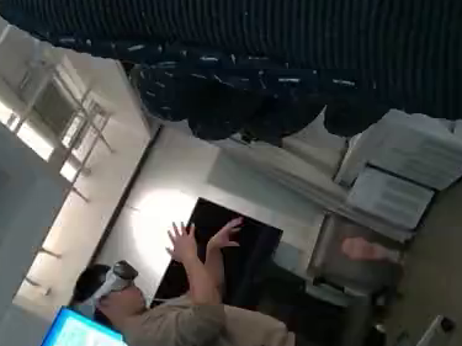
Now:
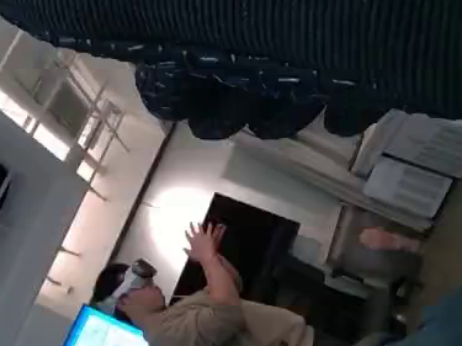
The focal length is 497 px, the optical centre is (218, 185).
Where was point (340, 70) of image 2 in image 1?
on the gripper
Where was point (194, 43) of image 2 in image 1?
on the gripper
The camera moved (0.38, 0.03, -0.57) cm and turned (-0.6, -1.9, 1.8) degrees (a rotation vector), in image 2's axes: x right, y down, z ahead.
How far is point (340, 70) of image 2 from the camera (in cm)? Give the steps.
Match in image 1: it moves with the camera, so can't triangulate
Depth by eye ≈ 7.8 cm
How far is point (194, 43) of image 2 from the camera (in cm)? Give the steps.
Match in image 1: it moves with the camera, so can't triangulate
Depth by eye ≈ 8.5 cm
